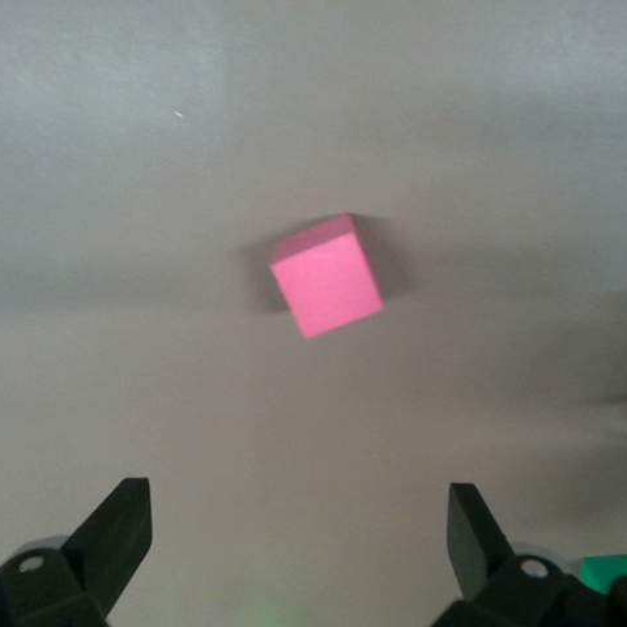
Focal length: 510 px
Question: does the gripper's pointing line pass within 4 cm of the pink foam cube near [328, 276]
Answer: No.

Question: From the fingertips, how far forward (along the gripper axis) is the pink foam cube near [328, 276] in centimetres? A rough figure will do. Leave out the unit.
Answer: 18

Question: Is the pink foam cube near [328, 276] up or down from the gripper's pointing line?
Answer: up

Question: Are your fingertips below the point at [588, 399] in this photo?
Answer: Yes.

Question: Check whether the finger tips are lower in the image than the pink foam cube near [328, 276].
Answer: Yes.

